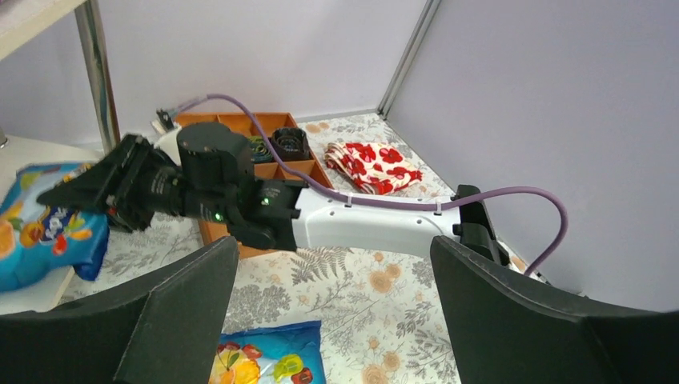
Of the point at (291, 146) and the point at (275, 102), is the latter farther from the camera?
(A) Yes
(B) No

A

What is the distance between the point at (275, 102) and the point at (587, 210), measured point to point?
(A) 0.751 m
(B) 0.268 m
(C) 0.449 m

A

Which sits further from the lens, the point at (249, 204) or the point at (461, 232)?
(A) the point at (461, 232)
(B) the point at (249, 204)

B

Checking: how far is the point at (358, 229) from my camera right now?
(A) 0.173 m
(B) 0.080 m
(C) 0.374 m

C

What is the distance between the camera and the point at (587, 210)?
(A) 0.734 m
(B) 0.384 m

A

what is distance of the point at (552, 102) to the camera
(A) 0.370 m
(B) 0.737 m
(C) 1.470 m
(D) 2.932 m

B

